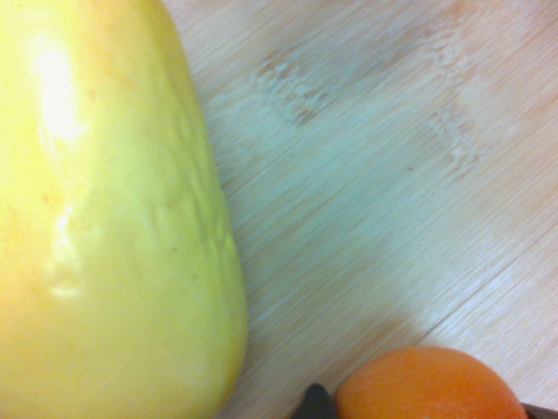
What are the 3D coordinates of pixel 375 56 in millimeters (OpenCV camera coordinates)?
(29, -47, 161)

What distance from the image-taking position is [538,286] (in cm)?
17.2

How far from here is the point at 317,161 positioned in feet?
0.514

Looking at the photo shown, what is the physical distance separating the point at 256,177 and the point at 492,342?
9.1cm

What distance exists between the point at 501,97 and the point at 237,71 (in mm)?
84

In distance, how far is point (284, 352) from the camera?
15.4 centimetres

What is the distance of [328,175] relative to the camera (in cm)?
15.7

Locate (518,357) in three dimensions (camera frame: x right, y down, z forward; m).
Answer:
(0.076, 0.047, 0.170)

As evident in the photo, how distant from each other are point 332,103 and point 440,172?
0.040m

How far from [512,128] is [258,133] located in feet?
0.270

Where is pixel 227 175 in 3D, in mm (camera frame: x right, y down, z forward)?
(-15, -10, 151)

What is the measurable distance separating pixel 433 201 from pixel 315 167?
0.039 metres

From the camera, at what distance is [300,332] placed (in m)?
0.155

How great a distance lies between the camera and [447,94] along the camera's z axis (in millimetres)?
165

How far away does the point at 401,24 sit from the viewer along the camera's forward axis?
0.162 metres

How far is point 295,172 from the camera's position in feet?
0.510

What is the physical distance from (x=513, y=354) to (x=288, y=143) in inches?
3.88

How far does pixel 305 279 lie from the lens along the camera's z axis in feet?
0.511
